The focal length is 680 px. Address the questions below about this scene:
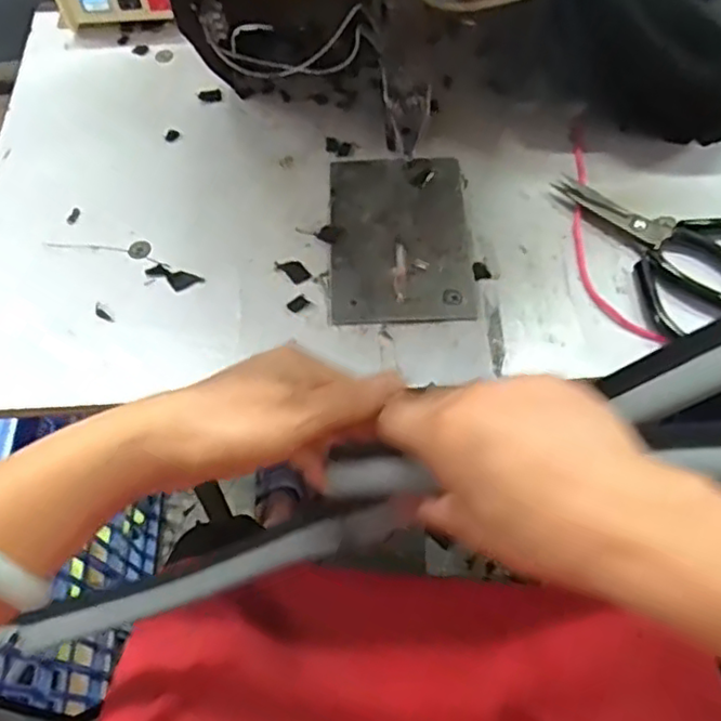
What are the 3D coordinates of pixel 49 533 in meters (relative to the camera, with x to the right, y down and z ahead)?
(-0.125, 0.069, 0.273)

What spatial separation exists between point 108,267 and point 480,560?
0.74 m

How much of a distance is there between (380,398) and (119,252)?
0.24 meters

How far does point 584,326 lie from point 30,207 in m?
0.39

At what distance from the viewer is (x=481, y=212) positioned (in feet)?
1.54

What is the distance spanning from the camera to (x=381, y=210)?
1.554ft

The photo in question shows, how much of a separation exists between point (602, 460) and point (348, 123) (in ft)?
1.18

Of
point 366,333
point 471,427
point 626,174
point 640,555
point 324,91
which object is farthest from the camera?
point 324,91

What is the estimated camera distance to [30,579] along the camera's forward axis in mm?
271

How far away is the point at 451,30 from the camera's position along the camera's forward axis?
0.58 metres

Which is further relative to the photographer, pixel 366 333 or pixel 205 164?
pixel 205 164

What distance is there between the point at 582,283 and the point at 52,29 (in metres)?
0.49

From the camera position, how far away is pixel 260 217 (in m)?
0.48

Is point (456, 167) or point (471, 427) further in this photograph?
point (456, 167)

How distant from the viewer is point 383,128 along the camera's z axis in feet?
1.70

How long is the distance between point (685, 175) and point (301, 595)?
0.43 m

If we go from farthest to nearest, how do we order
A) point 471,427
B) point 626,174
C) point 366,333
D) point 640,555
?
point 626,174 > point 366,333 > point 471,427 > point 640,555

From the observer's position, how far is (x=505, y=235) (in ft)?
1.51

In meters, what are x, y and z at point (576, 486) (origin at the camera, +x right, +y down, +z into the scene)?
(0.081, 0.047, 0.253)

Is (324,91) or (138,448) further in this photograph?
(324,91)

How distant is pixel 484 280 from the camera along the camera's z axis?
0.44 meters

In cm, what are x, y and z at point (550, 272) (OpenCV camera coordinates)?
(12.4, -5.8, 44.2)

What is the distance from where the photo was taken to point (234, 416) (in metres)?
0.29
